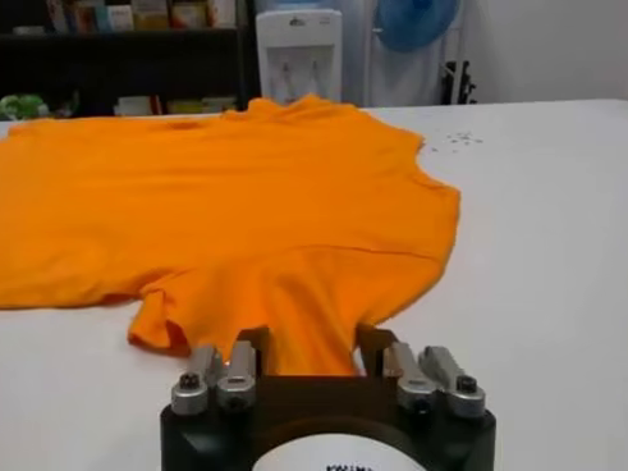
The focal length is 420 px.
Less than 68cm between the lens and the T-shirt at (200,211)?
yes
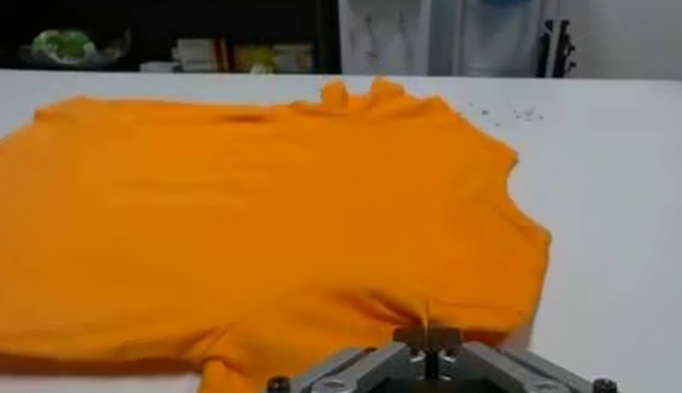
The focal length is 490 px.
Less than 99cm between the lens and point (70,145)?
yes
